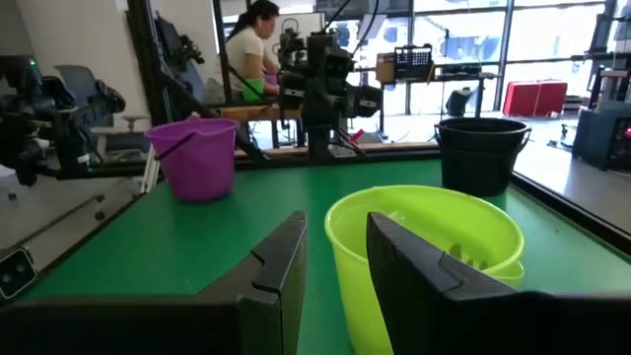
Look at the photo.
the lime green cup near [456, 221] forward offset from the fingertips along the tool axis:
17.2 cm
the lime green cup near [456, 221] lateral displacement relative to the gripper:
12.4 cm to the right
